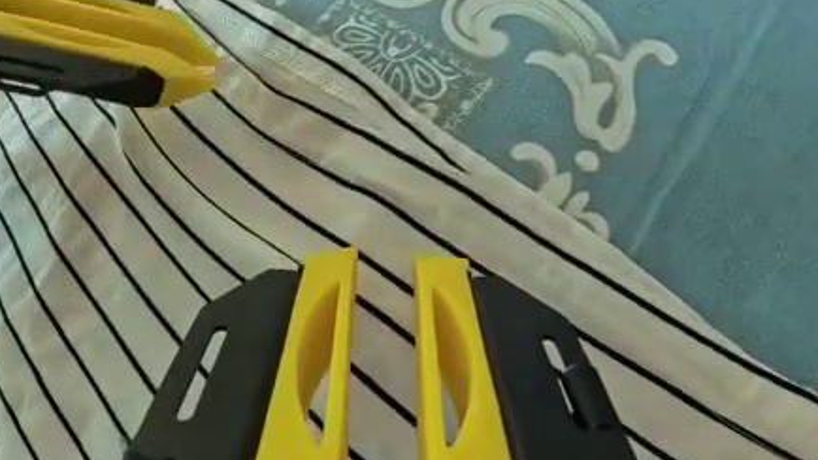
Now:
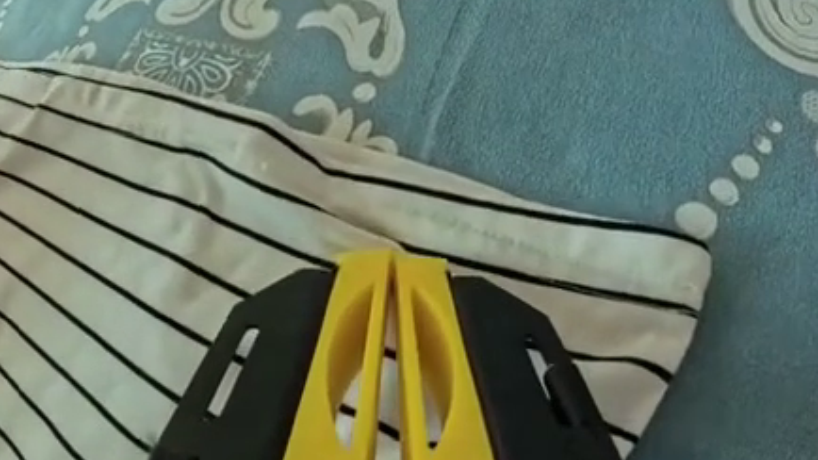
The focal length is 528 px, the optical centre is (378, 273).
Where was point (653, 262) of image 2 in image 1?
[806, 428]
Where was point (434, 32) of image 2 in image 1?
[665, 123]
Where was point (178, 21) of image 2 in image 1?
[391, 2]
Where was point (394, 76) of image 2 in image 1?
[620, 155]
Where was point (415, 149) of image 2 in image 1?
[626, 242]
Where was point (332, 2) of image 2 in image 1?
[566, 48]
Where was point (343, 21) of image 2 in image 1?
[575, 74]
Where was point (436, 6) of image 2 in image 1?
[671, 95]
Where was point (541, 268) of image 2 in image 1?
[717, 404]
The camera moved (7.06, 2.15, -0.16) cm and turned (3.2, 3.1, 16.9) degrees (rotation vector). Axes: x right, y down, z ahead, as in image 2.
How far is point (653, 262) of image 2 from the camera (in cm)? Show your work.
Same point in image 1: (806, 428)
Lens distortion: too large to triangulate
Depth ≈ 16.6 cm
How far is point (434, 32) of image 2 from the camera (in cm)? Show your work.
Same point in image 1: (665, 123)
Lens distortion: too large to triangulate
Depth ≈ 23.3 cm
